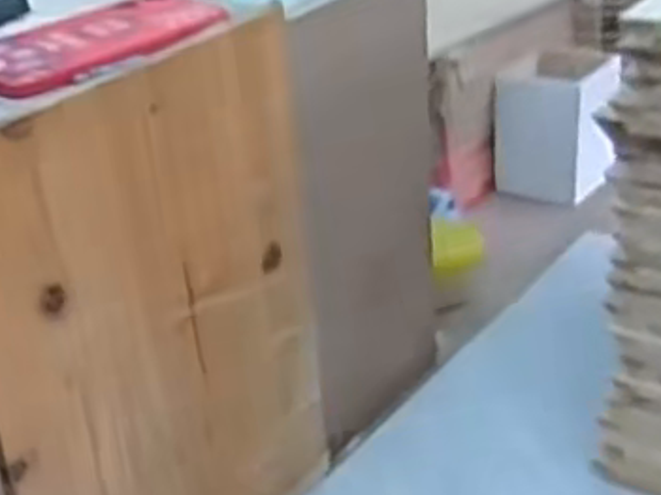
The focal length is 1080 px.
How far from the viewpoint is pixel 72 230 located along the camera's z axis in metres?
0.592

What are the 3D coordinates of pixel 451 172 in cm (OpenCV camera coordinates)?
(13.7, -8.5, 125.2)

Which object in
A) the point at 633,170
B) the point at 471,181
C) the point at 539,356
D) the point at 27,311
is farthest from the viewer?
the point at 471,181

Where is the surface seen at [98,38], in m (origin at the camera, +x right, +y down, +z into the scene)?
(-0.140, -0.125, 0.662)

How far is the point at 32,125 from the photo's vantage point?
0.554 metres

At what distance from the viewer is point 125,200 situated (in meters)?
0.623

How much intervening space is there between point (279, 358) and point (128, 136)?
229 millimetres

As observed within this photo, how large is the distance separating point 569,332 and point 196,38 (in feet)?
1.600

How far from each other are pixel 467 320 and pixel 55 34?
0.571 metres

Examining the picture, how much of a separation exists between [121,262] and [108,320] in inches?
1.38

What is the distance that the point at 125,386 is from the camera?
0.651m

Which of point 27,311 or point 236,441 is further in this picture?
point 236,441

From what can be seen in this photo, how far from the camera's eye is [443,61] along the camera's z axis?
1.184 meters

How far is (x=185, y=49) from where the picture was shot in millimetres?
634

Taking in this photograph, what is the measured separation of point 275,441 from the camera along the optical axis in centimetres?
79.4

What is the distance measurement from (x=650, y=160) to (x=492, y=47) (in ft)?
1.835

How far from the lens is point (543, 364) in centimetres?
94.7

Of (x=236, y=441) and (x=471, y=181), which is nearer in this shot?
(x=236, y=441)

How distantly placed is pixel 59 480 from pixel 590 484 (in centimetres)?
40.4

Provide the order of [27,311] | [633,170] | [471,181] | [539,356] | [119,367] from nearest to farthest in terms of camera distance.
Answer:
[27,311] < [119,367] < [633,170] < [539,356] < [471,181]

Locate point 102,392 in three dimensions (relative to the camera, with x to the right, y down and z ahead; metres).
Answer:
(-0.135, 0.086, 0.635)

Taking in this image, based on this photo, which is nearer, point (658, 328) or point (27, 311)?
point (27, 311)

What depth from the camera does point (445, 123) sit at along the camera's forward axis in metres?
1.207
